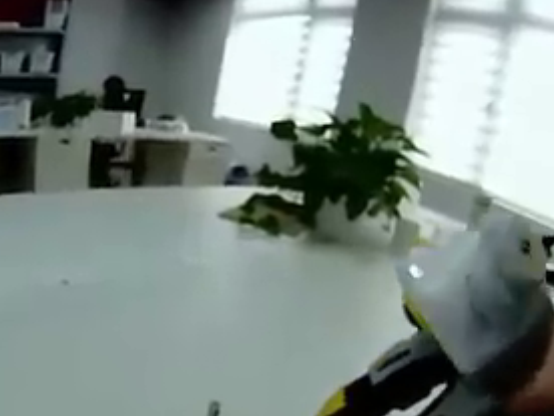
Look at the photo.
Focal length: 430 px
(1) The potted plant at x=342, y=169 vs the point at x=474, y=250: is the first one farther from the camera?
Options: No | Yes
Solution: Yes
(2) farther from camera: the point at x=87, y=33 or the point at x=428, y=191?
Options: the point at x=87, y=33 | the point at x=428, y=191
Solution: the point at x=87, y=33
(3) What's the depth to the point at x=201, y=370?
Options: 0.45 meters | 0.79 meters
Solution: 0.45 meters
